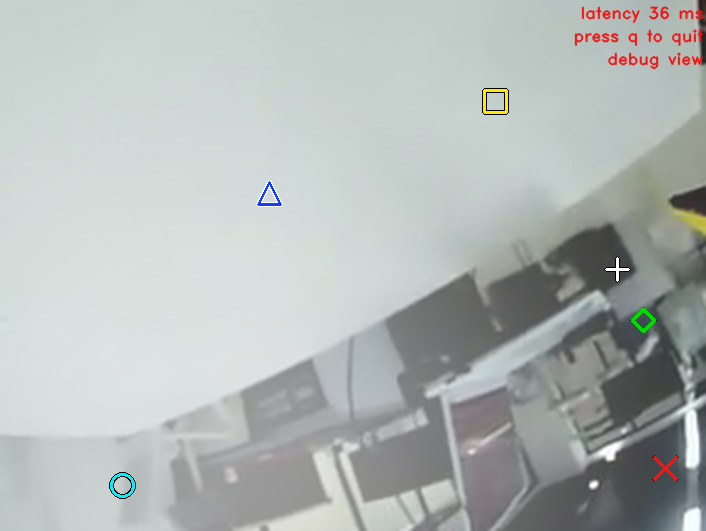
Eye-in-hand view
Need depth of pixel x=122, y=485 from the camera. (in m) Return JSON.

{"estimate_m": 1.80}

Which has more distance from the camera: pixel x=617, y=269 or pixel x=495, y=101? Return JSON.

{"estimate": "pixel x=617, y=269"}

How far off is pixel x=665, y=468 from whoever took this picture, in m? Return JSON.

{"estimate_m": 4.08}

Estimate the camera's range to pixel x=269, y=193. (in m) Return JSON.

{"estimate_m": 0.33}

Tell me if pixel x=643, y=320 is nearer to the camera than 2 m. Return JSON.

{"estimate": false}

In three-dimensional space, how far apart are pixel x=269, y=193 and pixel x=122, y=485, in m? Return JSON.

{"estimate_m": 1.96}

